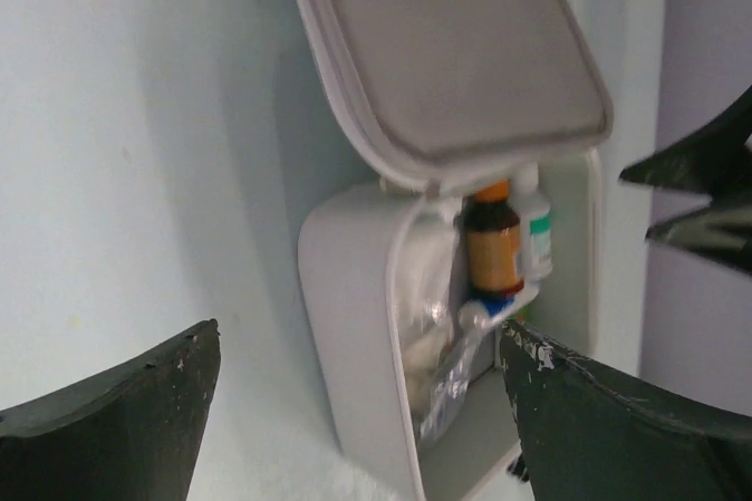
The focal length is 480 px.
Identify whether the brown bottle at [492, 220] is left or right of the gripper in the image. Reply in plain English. The brown bottle at [492, 220]? right.
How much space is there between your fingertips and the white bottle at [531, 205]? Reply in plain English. That's about 30.7 centimetres.
